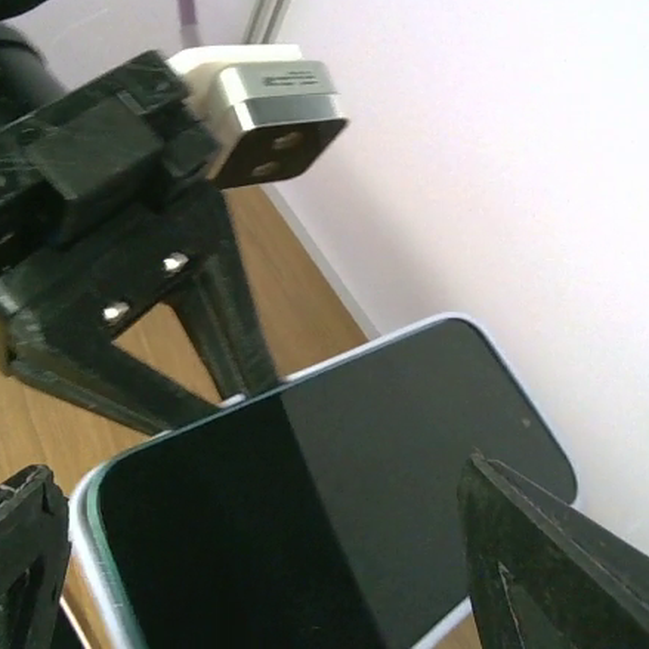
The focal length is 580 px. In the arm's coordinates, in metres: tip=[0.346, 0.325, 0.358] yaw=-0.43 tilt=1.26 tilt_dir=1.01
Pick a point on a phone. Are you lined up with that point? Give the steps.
Phone: at (290, 519)
Where the gripper would land if lowered vertically: (194, 576)
Error right in the image ~ 0.022 m
Error up in the image ~ 0.016 m
Image right, in the arm's axes = (cos(yaw), sin(yaw)) = (cos(-0.43), sin(-0.43)) = (0.909, -0.417)
Image up, in the arm's axes = (-sin(yaw), cos(yaw)) = (0.417, 0.909)
Move = error right * image right + error up * image up = 0.022 * (0.909, -0.417) + 0.016 * (0.417, 0.909) = (0.027, 0.005) m
Target = tip + move = (0.346, 0.325) + (0.027, 0.005) = (0.373, 0.330) m
Distance to move = sqrt(0.027**2 + 0.005**2) = 0.027 m
Lined up (within 0.02 m)? 0.027 >= 0.02, so no
